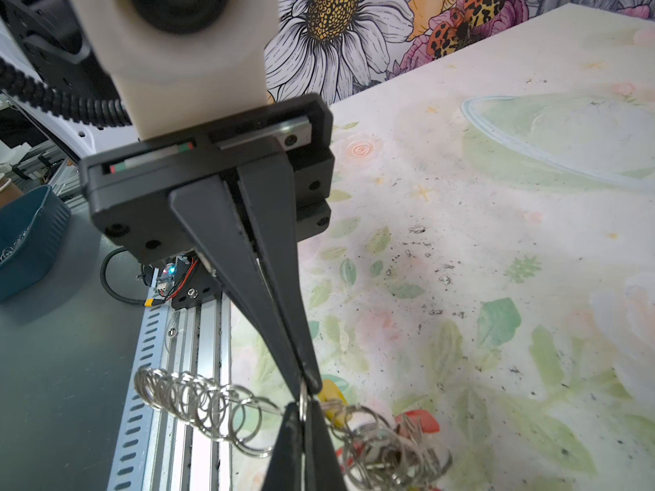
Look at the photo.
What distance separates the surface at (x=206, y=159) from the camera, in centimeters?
10.2 cm
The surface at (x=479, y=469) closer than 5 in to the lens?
No
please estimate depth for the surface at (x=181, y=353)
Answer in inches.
12.0 in
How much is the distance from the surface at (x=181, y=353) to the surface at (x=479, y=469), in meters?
0.301 m
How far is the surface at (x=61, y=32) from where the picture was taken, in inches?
5.8 in
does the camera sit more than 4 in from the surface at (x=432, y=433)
Yes
